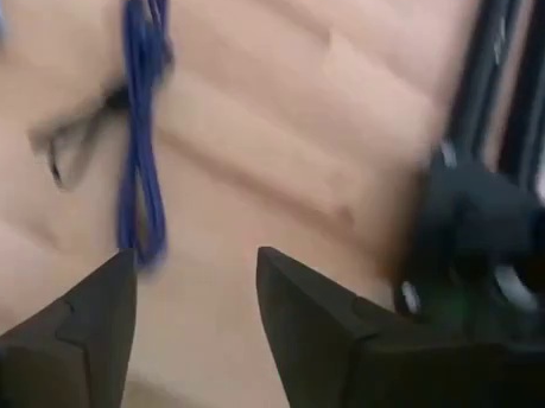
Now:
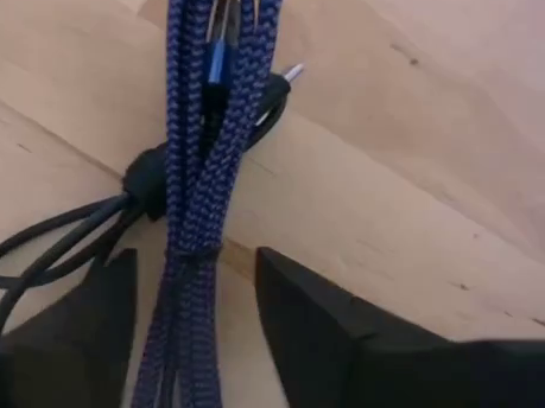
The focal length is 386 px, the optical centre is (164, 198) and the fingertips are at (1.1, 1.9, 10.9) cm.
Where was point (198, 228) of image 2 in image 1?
[140, 104]
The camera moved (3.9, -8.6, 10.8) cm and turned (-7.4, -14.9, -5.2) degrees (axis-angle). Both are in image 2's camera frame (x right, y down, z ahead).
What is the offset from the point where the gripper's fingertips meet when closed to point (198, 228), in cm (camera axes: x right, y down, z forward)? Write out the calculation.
In image 1: (140, 104)
Lens distortion: small
Without the rotation = (140, 104) rotated by (7.4, 14.9, 5.2) degrees = (254, 49)
Parallax in y = 49 - 228 = -179 px
Pixels from centre = 49 - 198 = -149 px
Depth = (focal length · move down - pixels from centre · move ahead) / parallax = (386 · (-8.6) - (-149) · 10.8) / (-179) = (-3319.6 - (-1609.2)) / (-179) = -1710.4 / (-179) = 9.6 cm
Right of the camera = (x - centre x) · depth / focal length = (198 - 164) · 9.6 / 386 = 0.8 cm
Down from the camera = (y - centre y) · depth / focal length = (228 - 198) · 9.6 / 386 = 0.7 cm
From the fingertips = (right, down, depth) - fingertips = (0.8, 0.7, 9.6) - (1.1, 1.9, 10.9) = (-0.3, -1.2, -1.3) cm
Between the fingers? maybe
